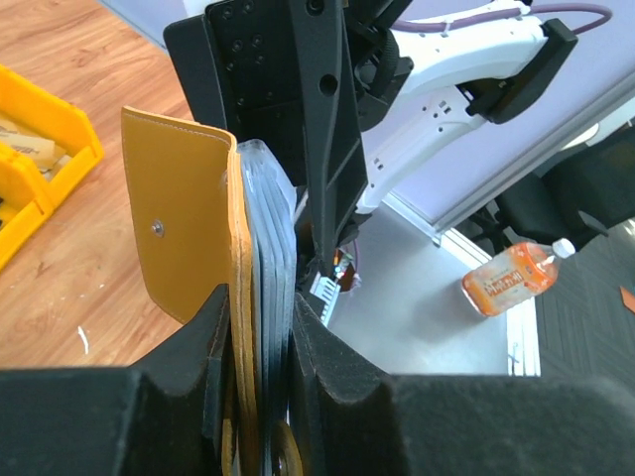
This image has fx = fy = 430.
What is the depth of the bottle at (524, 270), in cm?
75.5
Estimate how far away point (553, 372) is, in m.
2.26
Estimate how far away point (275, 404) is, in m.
0.11
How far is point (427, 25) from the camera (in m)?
0.36
